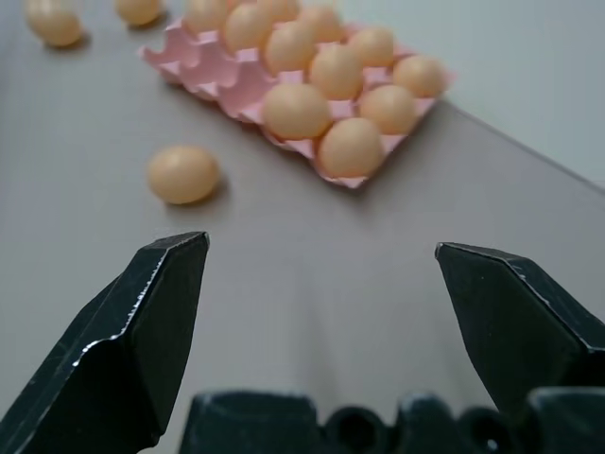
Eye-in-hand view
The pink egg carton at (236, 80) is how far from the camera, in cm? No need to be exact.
30 centimetres.
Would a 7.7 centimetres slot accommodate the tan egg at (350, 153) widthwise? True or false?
True.
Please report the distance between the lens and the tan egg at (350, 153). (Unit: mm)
241 millimetres.
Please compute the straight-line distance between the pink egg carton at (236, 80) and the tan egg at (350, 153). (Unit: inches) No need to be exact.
5 inches.
